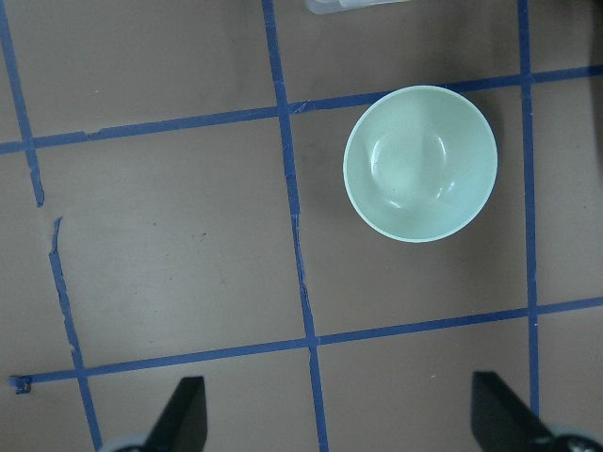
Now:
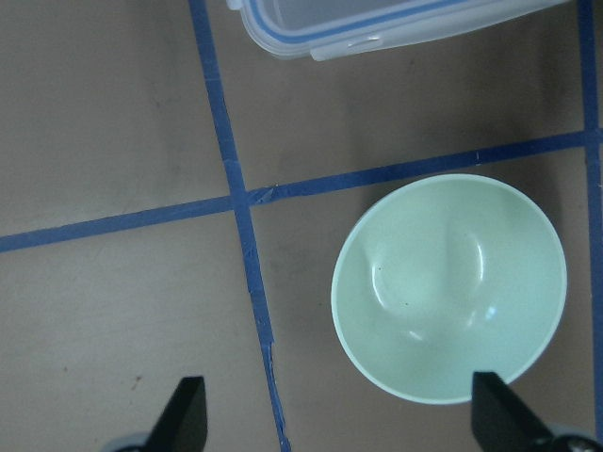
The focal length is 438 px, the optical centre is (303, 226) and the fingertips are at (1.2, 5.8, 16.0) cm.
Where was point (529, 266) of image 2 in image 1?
[476, 158]
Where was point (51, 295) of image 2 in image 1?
[148, 169]
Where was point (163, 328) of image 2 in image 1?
[224, 198]
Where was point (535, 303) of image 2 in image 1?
[479, 182]
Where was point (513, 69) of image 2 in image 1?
[472, 29]
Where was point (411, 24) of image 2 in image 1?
out of view
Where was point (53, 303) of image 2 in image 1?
[148, 176]
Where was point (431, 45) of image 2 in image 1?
[417, 9]
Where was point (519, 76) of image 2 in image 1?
[476, 35]
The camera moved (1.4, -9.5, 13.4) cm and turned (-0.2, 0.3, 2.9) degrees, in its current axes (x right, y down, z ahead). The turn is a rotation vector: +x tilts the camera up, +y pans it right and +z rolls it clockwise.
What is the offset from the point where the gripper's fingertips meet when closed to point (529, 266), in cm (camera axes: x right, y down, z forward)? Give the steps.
Match in image 1: (476, 158)
Lens distortion: small
With the camera's turn undone = (476, 158) rotated by (0.2, -0.3, -2.9) degrees = (470, 148)
Disparity in y = 148 - 266 = -118 px
Pixels from centre = 148 - 226 = -78 px
Depth = (focal length * move down - pixels from centre * move ahead) / disparity = (438 * (-9.5) - (-78) * 13.4) / (-118) = (-4161 - (-1045.2)) / (-118) = -3115.8 / (-118) = 26.4 cm
Right of the camera = (x - centre x) * depth / focal length = (529 - 303) * 26.4 / 438 = 13.6 cm
Down from the camera = (y - centre y) * depth / focal length = (266 - 226) * 26.4 / 438 = 2.4 cm
Offset = (right, down, depth) - fingertips = (13.6, 2.4, 26.4) - (1.2, 5.8, 16.0) = (12.4, -3.4, 10.4) cm
Is that point where the fingertips would close? no
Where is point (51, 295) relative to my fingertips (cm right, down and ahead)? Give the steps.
Match in image 1: (148, 169)
Lens distortion: small
With the camera's turn undone = (148, 169) rotated by (0.2, -0.3, -2.9) degrees = (143, 175)
Disparity in y = 175 - 295 = -120 px
Pixels from centre = 175 - 226 = -51 px
Depth = (focal length * move down - pixels from centre * move ahead) / disparity = (438 * (-9.5) - (-51) * 13.4) / (-120) = (-4161 - (-683.4)) / (-120) = -3477.6 / (-120) = 29.0 cm
Right of the camera = (x - centre x) * depth / focal length = (51 - 303) * 29.0 / 438 = -16.7 cm
Down from the camera = (y - centre y) * depth / focal length = (295 - 226) * 29.0 / 438 = 4.6 cm
Offset = (right, down, depth) - fingertips = (-16.7, 4.6, 29.0) - (1.2, 5.8, 16.0) = (-17.9, -1.2, 13.0) cm
Is that point where the fingertips would close? no
